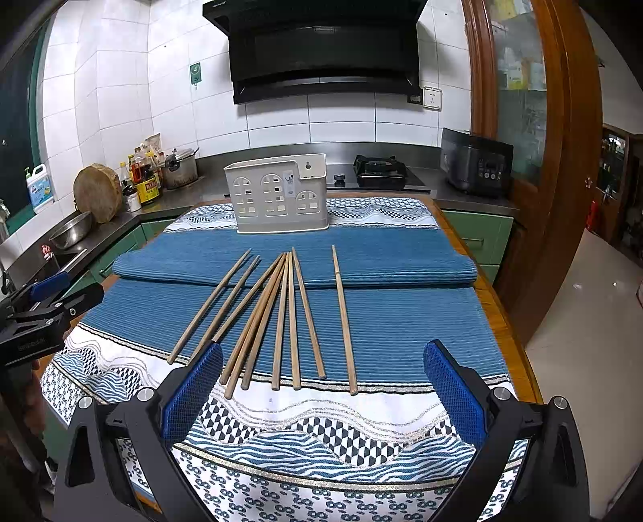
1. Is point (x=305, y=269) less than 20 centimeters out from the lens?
no
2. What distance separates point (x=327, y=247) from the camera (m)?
Roughly 0.422 meters.
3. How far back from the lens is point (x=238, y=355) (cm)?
About 25.3 centimeters.
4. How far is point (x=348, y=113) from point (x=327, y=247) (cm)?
Just about 95.5 centimeters.
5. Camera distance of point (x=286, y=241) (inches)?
That's 17.8 inches.
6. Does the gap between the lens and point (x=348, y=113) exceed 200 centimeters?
no
